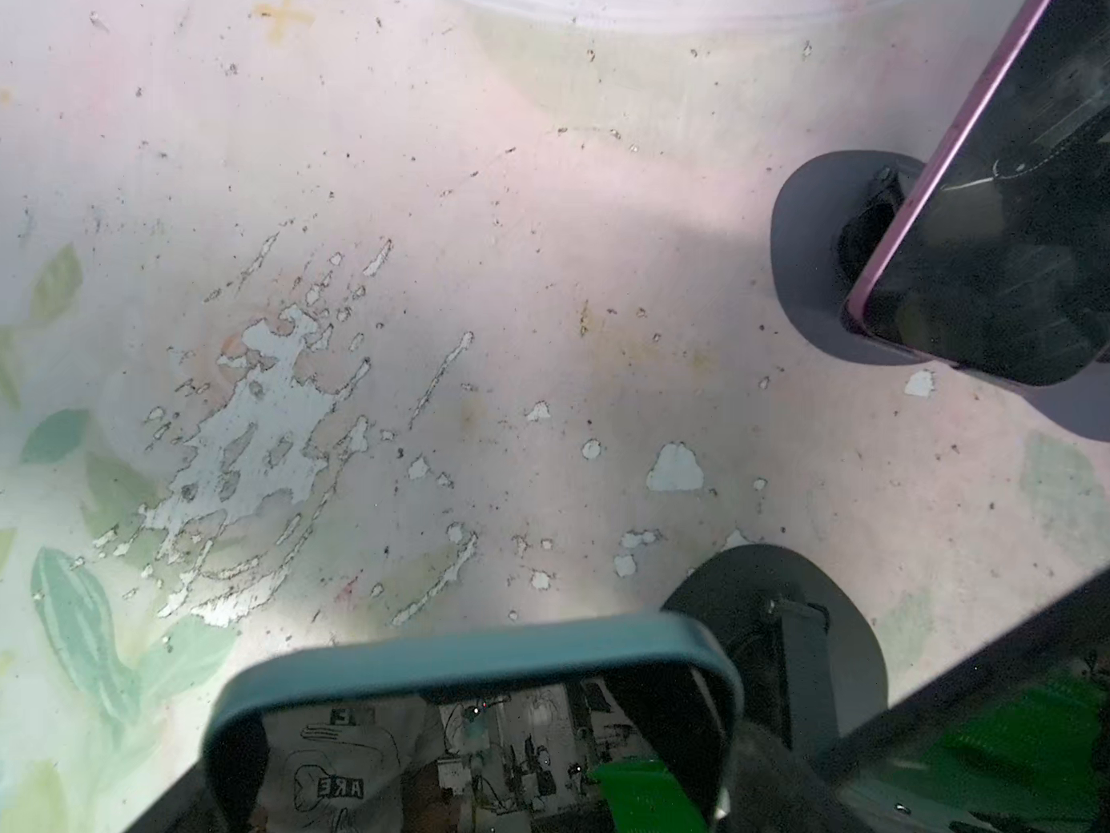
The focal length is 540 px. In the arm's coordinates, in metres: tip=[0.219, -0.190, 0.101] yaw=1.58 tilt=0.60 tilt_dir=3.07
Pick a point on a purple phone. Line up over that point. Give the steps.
Purple phone: pixel (1109, 139)
Going straight down, the gripper lands at: (467, 633)
Gap right in the picture ≈ 0.154 m
Gap up in the picture ≈ 0.123 m
Picture right, in the arm's axes = (cos(yaw), sin(yaw)) = (cos(1.58), sin(1.58)) = (-0.009, 1.000)
Picture up, in the arm's axes = (-sin(yaw), cos(yaw)) = (-1.000, -0.009)
Move = gap right × picture right + gap up × picture up = 0.154 × (-0.009, 1.000) + 0.123 × (-1.000, -0.009) = (-0.124, 0.153) m
Goal = tip + move = (0.219, -0.190) + (-0.124, 0.153) = (0.095, -0.037) m
Distance to move = √((-0.124)² + 0.153²) = 0.197 m
Lined up already (within 0.02 m)? 0.197 ≥ 0.02, so no
